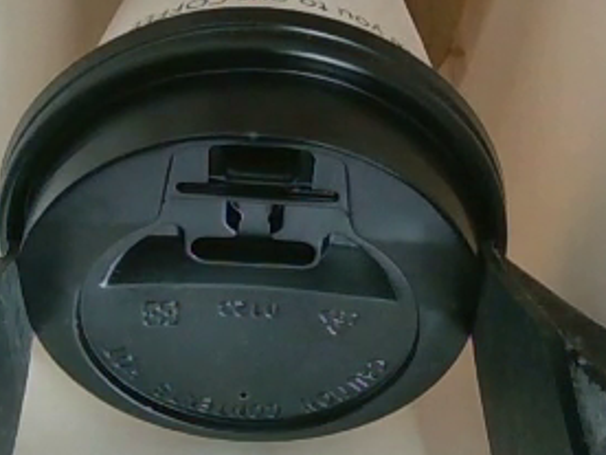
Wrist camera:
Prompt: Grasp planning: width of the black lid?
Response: 8.1 cm.

